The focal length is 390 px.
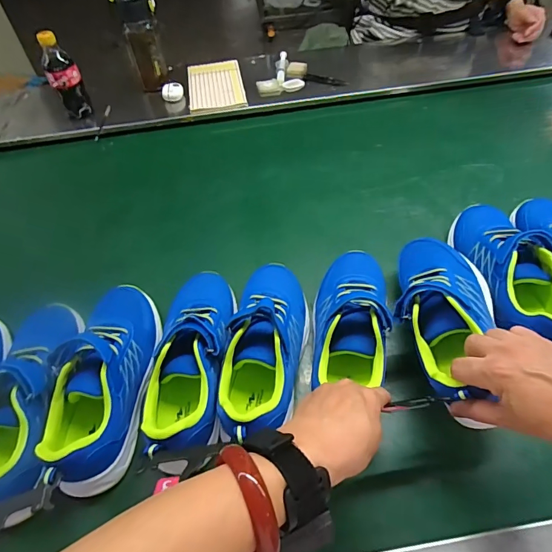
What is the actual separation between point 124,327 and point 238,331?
0.15 metres

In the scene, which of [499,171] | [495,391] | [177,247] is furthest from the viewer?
[499,171]

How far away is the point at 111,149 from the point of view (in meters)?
0.94

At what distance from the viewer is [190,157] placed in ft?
2.71

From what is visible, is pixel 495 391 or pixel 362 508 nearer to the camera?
pixel 495 391

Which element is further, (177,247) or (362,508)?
(177,247)

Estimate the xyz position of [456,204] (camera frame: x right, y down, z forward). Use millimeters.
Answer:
(298, -119, 656)

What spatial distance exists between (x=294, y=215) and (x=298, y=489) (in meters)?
0.48

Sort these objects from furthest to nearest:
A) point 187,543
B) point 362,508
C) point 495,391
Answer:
point 362,508 > point 495,391 > point 187,543

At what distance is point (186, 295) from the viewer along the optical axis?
518 millimetres

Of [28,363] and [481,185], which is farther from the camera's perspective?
[481,185]

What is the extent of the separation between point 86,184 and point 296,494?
96.5 centimetres

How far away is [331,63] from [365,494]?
2.38m

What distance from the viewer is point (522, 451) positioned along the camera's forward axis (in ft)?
1.43

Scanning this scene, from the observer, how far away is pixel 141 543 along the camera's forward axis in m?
0.19

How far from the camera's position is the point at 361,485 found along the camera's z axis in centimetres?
42.7

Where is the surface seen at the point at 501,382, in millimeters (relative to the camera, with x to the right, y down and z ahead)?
(183, 86, 326)

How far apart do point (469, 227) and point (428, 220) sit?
7.9cm

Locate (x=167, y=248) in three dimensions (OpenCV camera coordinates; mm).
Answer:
(-177, -46, 639)

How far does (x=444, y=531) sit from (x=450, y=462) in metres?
0.07

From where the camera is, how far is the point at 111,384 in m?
0.41

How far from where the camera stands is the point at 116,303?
0.50 meters

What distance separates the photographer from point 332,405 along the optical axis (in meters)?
0.31
